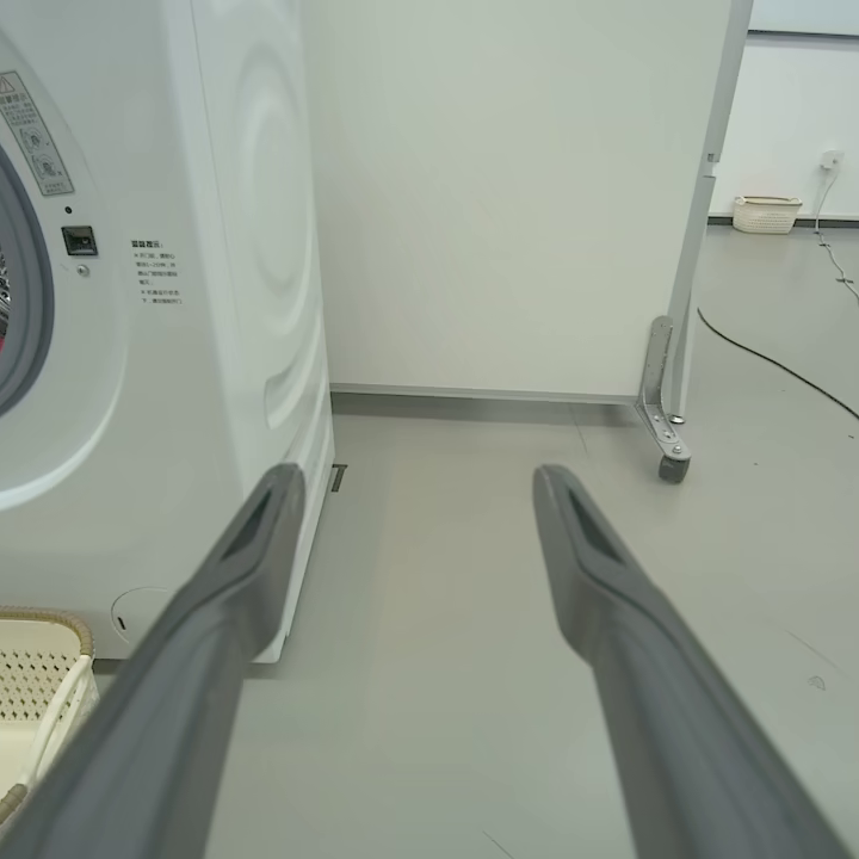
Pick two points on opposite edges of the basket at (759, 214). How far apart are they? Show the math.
Physical size ~ 31.6 cm
Endpoints: (734, 214), (796, 215)
Size in the image = sqrt((796 - 734)**2 + (215 - 214)**2) = 62 px
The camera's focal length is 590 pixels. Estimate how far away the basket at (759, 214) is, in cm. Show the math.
Distance from the camera = focal length * physical size / size in the image = 590 * 31.6 / 62 = 300.7 cm
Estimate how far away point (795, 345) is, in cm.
153.1
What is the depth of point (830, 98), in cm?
267.4
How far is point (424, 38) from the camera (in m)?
0.817
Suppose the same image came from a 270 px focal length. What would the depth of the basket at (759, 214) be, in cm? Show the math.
Distance from the camera = focal length * physical size / size in the image = 270 * 31.6 / 62 = 137.6 cm
